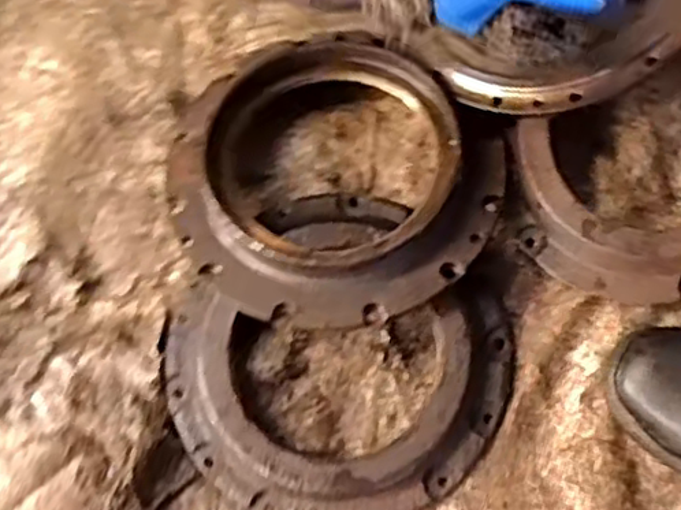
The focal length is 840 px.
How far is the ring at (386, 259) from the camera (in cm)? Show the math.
Edge pixels: (168, 182), (505, 182)
Physical span: about 25.9 cm
Apparent span = 505 - 168 = 337 px
Distance from the camera = focal length * physical span / apparent span = 840 * 25.9 / 337 = 64.6 cm
